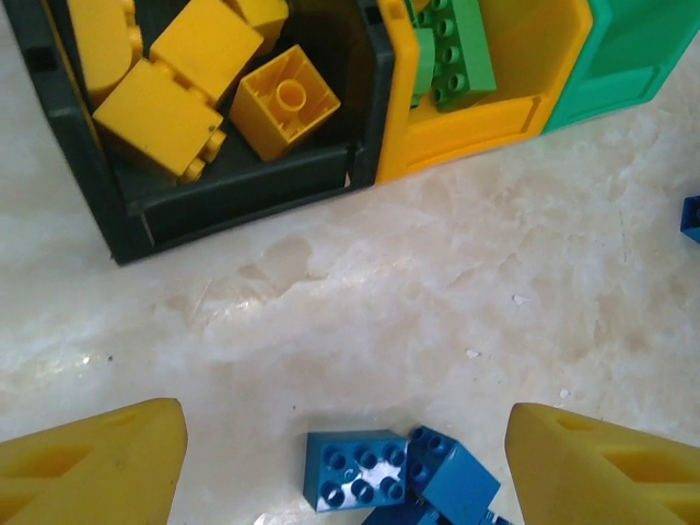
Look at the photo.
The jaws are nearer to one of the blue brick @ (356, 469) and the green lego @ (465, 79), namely the blue brick.
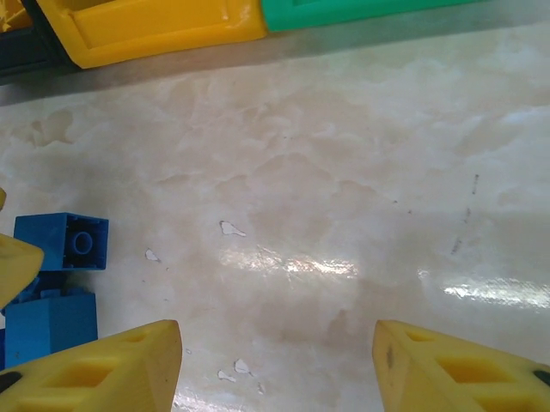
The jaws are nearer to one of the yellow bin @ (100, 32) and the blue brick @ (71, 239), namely the blue brick.
